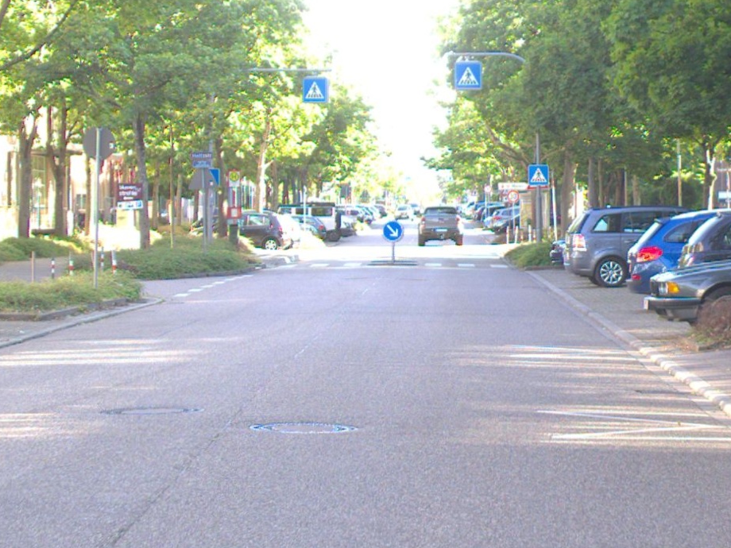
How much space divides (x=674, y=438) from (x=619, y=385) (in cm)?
581

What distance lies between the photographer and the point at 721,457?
687 inches

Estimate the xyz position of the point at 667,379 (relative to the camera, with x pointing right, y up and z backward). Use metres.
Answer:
(2.85, -0.99, -25.62)

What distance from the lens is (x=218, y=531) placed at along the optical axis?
43.8 feet

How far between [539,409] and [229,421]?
2.91 m

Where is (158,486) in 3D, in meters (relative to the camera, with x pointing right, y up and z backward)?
(-1.16, -1.18, -15.38)

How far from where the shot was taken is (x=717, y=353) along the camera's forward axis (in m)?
28.8

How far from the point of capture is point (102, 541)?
12.9m

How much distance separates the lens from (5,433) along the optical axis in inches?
761

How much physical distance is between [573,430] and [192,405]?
137 inches

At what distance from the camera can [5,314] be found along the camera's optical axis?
36.2 metres

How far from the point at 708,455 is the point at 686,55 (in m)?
32.8

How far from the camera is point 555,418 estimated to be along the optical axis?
20.5 m

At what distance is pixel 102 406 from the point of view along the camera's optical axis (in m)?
21.5

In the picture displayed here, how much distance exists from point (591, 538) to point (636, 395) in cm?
1021

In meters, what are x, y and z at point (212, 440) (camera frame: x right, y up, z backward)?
(-1.03, -1.10, -18.31)

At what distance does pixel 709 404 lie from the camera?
22346 mm
